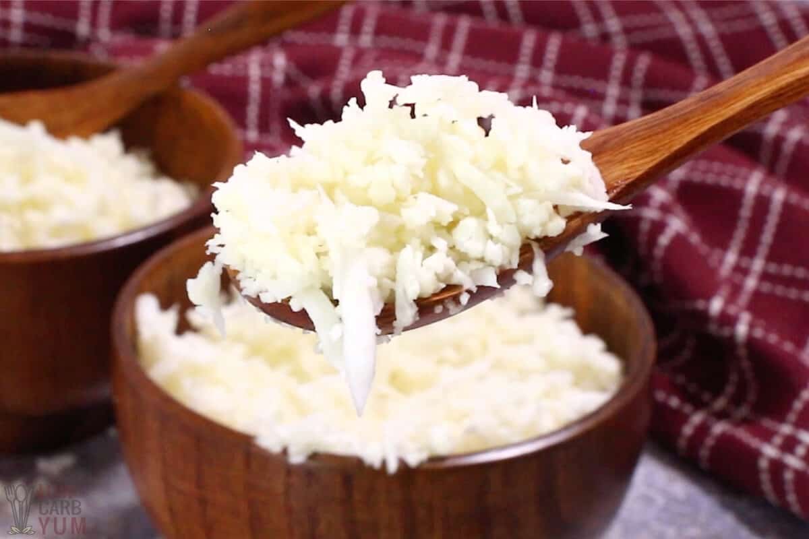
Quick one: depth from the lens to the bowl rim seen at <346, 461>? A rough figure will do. Roughly 0.31 m
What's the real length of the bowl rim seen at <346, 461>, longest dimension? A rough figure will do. Roughly 0.11 m
